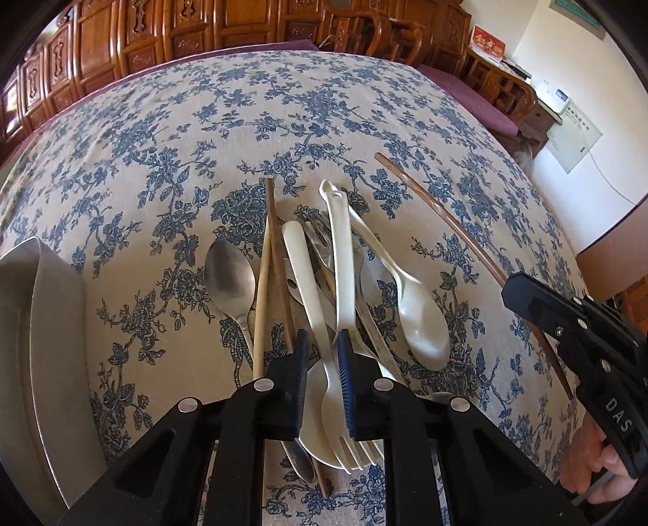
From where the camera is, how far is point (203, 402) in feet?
0.366

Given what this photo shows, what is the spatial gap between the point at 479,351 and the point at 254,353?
0.152 m

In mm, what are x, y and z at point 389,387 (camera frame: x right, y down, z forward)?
(22, 38, 76)

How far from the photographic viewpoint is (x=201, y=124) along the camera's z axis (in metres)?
0.207

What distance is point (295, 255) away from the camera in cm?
14.8

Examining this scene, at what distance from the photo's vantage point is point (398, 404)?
0.068 metres

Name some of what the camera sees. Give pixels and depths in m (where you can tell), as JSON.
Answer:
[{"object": "white plastic fork", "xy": [342, 283], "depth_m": 0.133}, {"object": "metal spoon", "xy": [229, 279], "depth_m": 0.143}, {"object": "grey metal tray", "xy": [49, 344]}]

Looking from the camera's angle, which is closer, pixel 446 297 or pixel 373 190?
pixel 446 297

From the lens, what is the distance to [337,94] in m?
0.268

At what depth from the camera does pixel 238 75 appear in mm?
272

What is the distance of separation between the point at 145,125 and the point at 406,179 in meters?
0.307

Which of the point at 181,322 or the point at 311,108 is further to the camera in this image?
the point at 311,108

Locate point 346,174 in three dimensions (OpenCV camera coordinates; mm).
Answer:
(19, -85, 197)

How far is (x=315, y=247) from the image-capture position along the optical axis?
0.158 meters

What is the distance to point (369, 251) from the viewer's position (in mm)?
167

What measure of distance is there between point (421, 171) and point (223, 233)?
192mm

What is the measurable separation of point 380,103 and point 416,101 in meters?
0.095
